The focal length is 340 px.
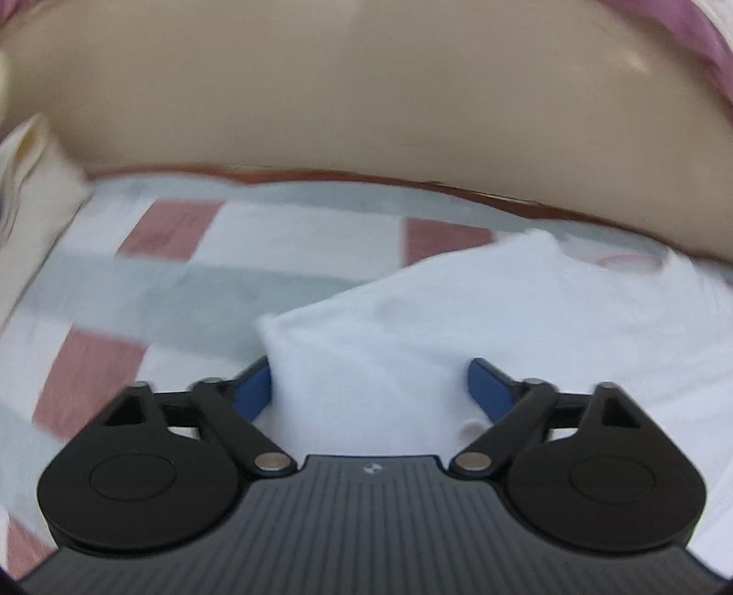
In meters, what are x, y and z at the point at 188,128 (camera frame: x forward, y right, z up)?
(0.264, -0.174, 0.159)

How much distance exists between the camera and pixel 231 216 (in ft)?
0.864

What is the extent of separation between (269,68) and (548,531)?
1.030 ft

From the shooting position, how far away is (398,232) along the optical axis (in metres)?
0.276

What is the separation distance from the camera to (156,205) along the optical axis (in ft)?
0.855

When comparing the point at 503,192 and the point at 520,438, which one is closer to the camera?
the point at 520,438

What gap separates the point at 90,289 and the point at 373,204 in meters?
0.248

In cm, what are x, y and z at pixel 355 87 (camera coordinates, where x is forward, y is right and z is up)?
(23.7, -1.3, 16.7)

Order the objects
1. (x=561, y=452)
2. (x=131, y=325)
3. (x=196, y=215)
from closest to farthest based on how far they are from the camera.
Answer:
(x=561, y=452) < (x=131, y=325) < (x=196, y=215)

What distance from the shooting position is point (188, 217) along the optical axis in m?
0.256

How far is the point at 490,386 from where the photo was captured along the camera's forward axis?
0.399 feet

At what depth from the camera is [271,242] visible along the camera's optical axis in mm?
249

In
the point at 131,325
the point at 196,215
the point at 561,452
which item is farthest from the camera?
the point at 196,215

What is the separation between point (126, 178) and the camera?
0.280 meters

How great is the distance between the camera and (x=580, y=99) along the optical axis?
0.209m

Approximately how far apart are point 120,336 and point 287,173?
0.205 metres

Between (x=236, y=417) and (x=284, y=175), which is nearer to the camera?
(x=236, y=417)

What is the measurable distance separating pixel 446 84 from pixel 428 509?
27.3 cm

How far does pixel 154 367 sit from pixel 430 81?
10.91 inches

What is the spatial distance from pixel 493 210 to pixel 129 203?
344 mm

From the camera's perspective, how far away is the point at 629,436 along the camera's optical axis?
6.0cm

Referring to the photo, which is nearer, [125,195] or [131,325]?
[131,325]

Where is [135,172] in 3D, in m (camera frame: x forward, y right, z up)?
(0.289, -0.257, 0.135)
